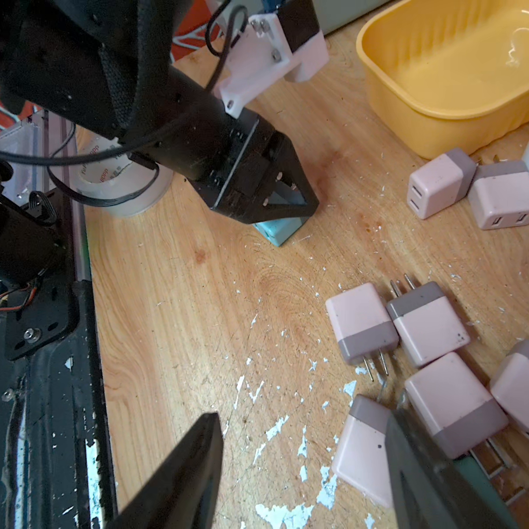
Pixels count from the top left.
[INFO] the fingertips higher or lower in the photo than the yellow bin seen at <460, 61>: lower
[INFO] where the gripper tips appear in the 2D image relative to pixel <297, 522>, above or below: above
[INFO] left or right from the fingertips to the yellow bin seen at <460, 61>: right
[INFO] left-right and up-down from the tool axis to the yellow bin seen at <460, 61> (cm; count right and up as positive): [17.9, 12.4]
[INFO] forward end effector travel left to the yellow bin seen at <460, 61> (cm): 34.0
